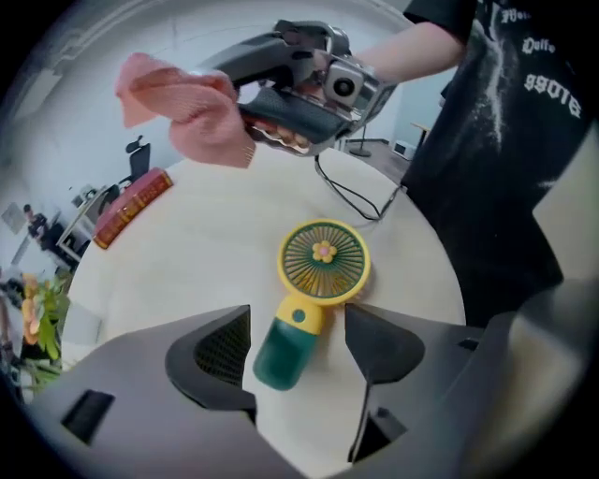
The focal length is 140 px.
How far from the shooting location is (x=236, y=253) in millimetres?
171

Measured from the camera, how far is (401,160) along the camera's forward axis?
7.581 feet

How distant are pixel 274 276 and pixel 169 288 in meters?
0.144

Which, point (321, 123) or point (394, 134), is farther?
point (394, 134)

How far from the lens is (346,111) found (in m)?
0.097

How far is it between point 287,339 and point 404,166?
3195 millimetres

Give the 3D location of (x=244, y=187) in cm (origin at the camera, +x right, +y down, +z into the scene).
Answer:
(-10.8, -10.2, 26.3)

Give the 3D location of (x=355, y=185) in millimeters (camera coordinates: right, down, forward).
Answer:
(105, -100, 247)

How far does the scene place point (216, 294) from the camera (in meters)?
0.139

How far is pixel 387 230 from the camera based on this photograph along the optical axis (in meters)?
0.180

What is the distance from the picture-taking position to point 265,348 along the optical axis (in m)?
0.089

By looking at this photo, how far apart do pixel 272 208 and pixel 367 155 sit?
9.363 ft

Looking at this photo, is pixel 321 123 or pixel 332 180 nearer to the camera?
pixel 321 123

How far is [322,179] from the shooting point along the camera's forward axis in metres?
0.264

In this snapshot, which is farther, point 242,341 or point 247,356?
point 247,356

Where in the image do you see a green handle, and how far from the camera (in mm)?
(283, 353), 84 mm

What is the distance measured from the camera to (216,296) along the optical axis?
13.7cm

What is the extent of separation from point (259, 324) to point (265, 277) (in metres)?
0.049

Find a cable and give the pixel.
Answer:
(362,200)
